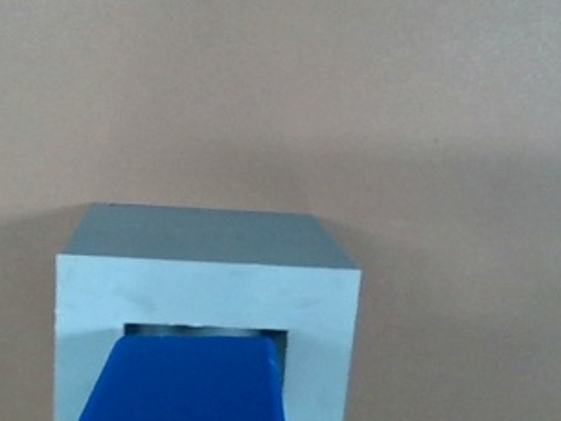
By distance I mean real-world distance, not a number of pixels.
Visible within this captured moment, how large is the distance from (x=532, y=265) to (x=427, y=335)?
5.3 cm

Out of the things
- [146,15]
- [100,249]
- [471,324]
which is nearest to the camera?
[100,249]

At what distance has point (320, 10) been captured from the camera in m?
0.27

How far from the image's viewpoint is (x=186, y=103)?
0.896 feet

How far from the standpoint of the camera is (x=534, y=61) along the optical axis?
0.29 metres

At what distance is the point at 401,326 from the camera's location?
305 mm

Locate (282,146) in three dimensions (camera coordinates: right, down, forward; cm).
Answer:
(0.0, -2.5, 28.2)

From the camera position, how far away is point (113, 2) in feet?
0.86

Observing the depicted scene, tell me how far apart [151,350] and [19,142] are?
122 mm

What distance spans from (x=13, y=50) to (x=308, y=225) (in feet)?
0.42

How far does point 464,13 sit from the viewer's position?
0.925 feet

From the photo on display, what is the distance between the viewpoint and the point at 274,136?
0.921 ft

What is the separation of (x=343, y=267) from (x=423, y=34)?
115 millimetres

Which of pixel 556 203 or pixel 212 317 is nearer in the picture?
pixel 212 317

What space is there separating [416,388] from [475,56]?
0.14 m

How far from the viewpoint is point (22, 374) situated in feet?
0.94

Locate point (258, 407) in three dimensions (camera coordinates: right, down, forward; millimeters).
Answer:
(-5, 45, 159)

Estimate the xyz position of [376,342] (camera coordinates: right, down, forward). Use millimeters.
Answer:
(40, 57, 304)

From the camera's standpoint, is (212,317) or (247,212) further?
(247,212)

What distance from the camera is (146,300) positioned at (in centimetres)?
20.5

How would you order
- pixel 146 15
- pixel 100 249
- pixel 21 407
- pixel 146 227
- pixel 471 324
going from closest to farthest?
pixel 100 249, pixel 146 227, pixel 146 15, pixel 21 407, pixel 471 324
